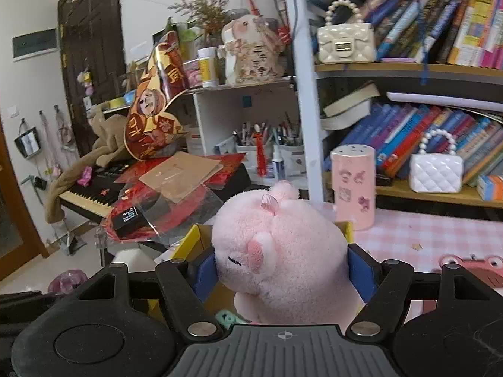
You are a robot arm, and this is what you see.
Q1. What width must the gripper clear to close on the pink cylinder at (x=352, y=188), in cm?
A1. 8.6 centimeters

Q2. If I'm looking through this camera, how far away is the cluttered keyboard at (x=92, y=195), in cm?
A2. 87.0 centimeters

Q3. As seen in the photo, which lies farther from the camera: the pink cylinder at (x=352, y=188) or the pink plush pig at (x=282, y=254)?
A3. the pink cylinder

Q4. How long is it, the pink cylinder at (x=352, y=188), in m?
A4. 0.175 meters

